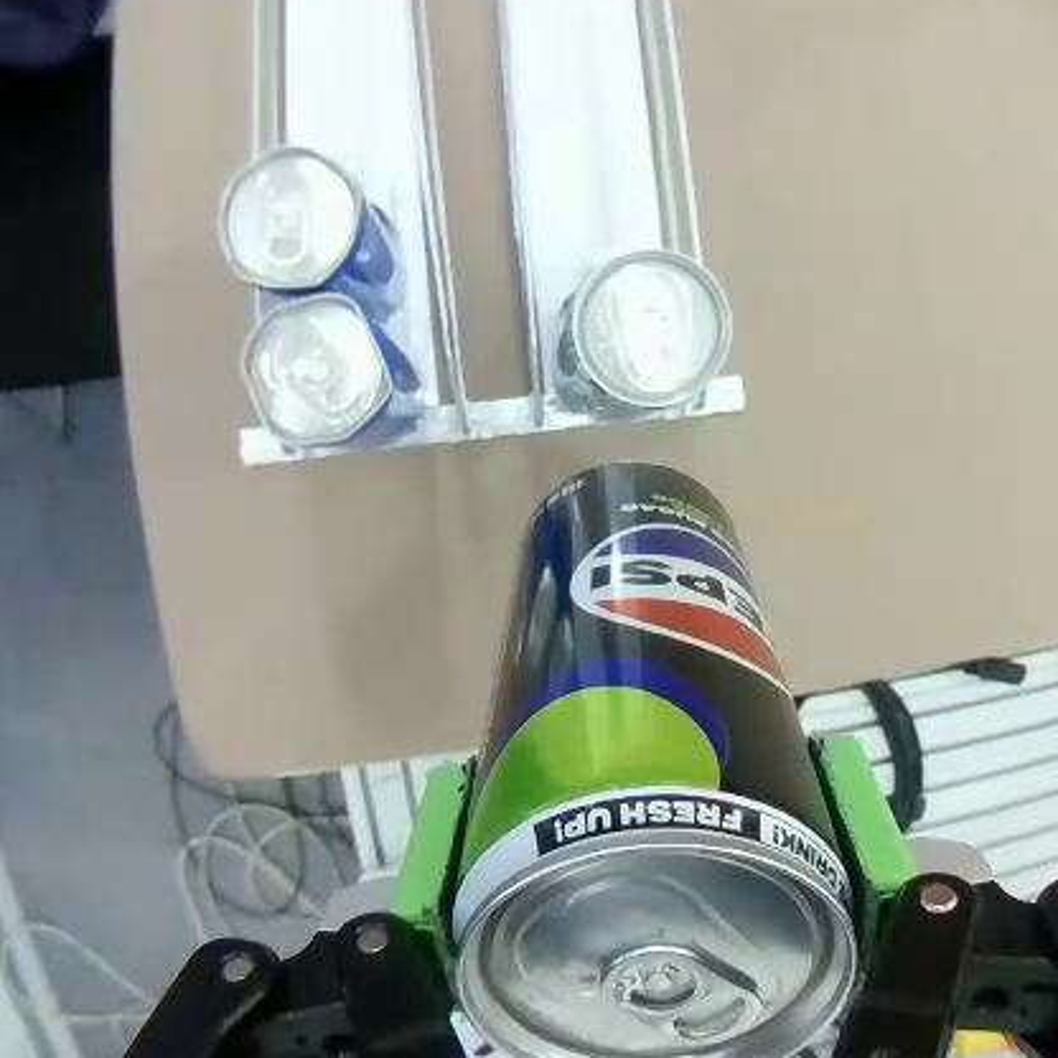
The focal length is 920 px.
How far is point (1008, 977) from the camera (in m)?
0.094
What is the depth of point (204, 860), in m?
1.352
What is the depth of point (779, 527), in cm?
46.7
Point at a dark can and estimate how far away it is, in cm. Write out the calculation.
Position in the image: (642, 331)
Edge pixels: (643, 253), (643, 415)
Apparent span = 415 - 253 = 162 px
Physical span ~ 5.5 cm
Depth = focal length * physical span / apparent span = 920 * 5.5 / 162 = 31.2 cm
